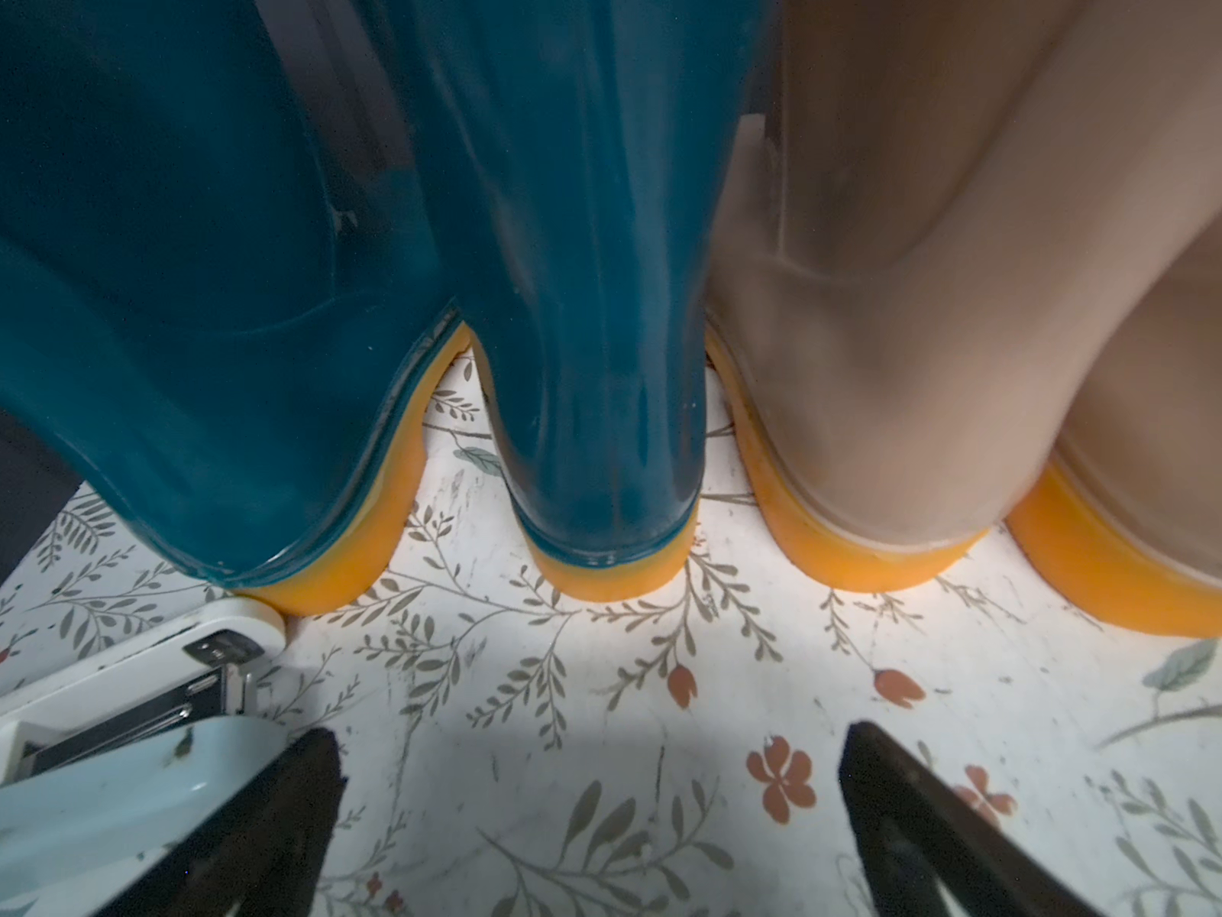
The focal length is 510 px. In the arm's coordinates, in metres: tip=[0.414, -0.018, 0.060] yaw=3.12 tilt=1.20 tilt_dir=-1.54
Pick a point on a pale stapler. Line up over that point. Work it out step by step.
Pale stapler: pixel (52, 739)
Going straight down, the gripper lands at: (610, 799)
Error right in the image ≈ -0.146 m
Error up in the image ≈ 0.012 m
Image right, in the arm's axes = (cos(yaw), sin(yaw)) = (cos(3.12), sin(3.12)) = (-1.000, 0.022)
Image up, in the arm's axes = (-sin(yaw), cos(yaw)) = (-0.022, -1.000)
Move = error right × image right + error up × image up = -0.146 × (-1.000, 0.022) + 0.012 × (-0.022, -1.000) = (0.146, -0.015) m
New position = tip + move = (0.414, -0.018) + (0.146, -0.015) = (0.560, -0.033) m
Distance to move = √(0.146² + (-0.015)²) = 0.147 m
Lined up to begin with (within 0.02 m)? 0.147 ≥ 0.02, so no
